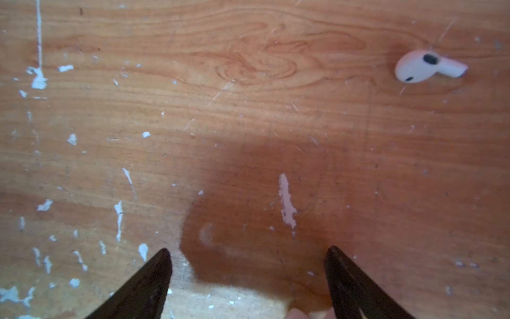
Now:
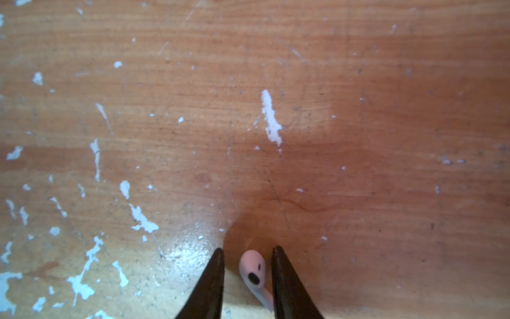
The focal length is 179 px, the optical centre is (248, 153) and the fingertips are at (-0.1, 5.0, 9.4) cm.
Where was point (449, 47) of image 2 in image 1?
[467, 152]
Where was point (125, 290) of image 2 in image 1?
out of view
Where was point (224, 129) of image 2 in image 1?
[241, 206]
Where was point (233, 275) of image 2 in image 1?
out of view
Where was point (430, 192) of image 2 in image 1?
[441, 292]
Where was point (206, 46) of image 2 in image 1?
[229, 126]
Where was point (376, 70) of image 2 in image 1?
[392, 167]
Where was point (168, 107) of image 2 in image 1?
[189, 179]
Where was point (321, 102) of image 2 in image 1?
[337, 191]
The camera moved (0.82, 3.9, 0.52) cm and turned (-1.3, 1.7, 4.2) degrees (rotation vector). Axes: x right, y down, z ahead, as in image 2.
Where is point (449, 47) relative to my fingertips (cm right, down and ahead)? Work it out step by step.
Match in image 1: (467, 152)
Lens distortion: small
Corrected for the turn = (467, 152) rotated by (1.3, -1.7, -4.2) degrees = (454, 133)
Parallax in y = 133 − 47 = 86 px
Pixels from centre = 133 − 153 = -20 px
Depth = (focal length × move down − pixels from centre × move ahead) ÷ parallax = (179 × 3.9 − (-20) × 0.52) ÷ 86 = (698.1 − (-10.4)) ÷ 86 = 708.5 ÷ 86 = 8.2 cm
Right of the camera ≈ 9.3 cm
Down from the camera ≈ -4.6 cm
Offset = (right, down, depth) − fingertips = (9.3, -4.6, 8.2) − (-0.1, 5.0, 9.4) = (9.4, -9.6, -1.2) cm
Would the fingertips close on that exact spot? no
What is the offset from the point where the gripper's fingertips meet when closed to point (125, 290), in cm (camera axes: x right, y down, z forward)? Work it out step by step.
Match in image 1: out of view, so can't triangulate
Depth ≈ 10.5 cm
Right of the camera ≈ -7.2 cm
Down from the camera ≈ 7.5 cm
Offset = (right, down, depth) − fingertips = (-7.2, 7.5, 10.5) − (-0.1, 5.0, 9.4) = (-7.1, 2.5, 1.1) cm
Would the fingertips close on that exact spot? no
